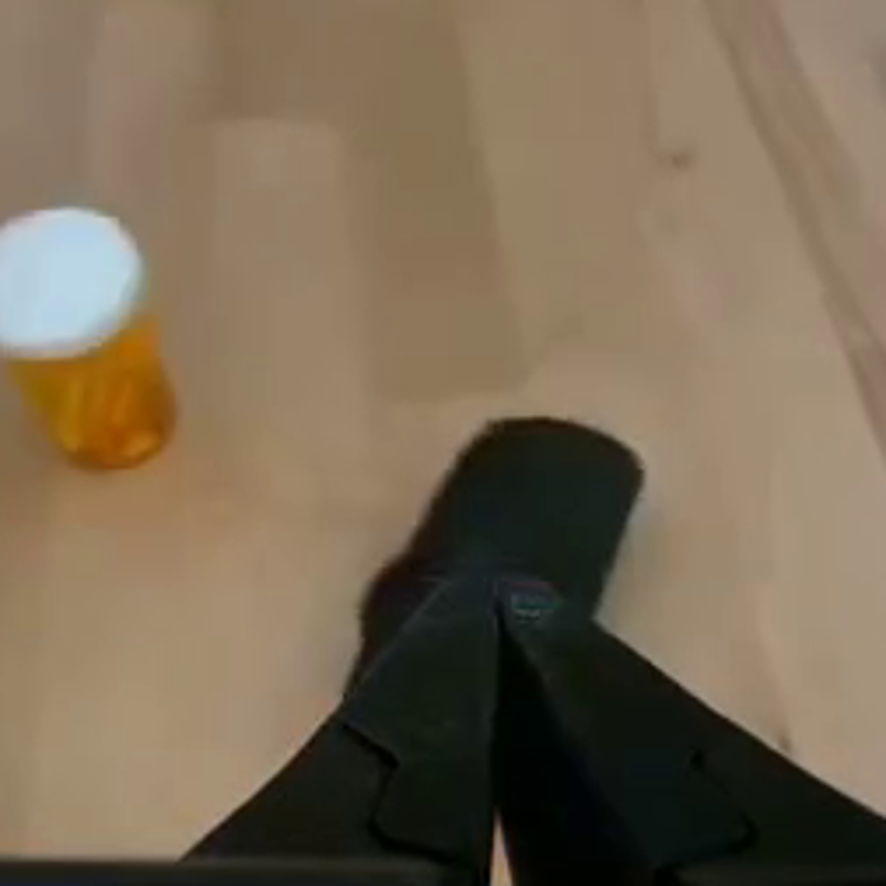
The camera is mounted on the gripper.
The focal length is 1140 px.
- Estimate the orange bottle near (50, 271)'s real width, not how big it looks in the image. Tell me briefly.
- A gripper closing on the orange bottle near (50, 271) needs an opening of about 4.0cm.
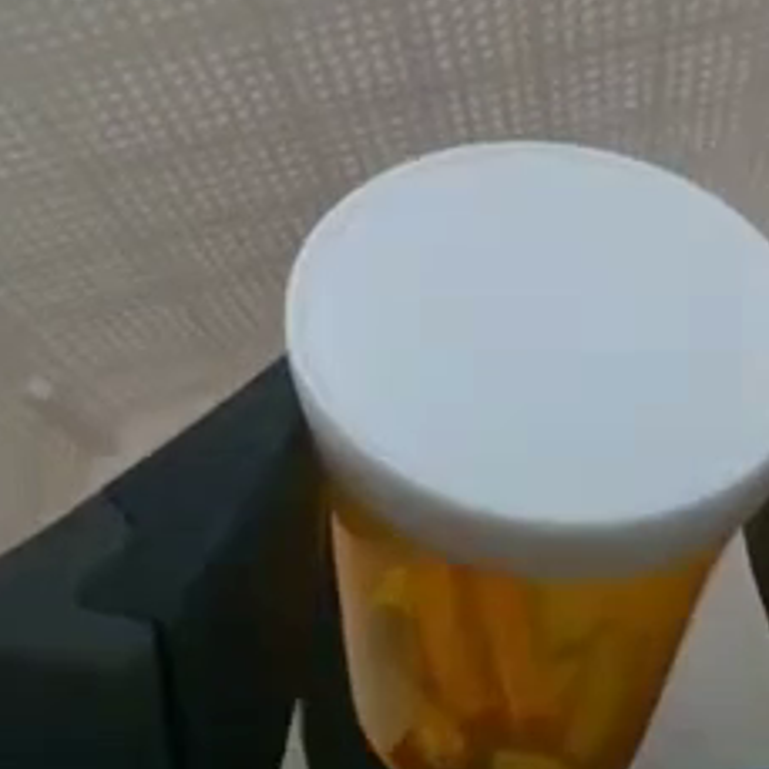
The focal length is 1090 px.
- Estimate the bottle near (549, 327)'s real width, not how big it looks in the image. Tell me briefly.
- A gripper closing on the bottle near (549, 327) needs an opening of about 3.8cm.
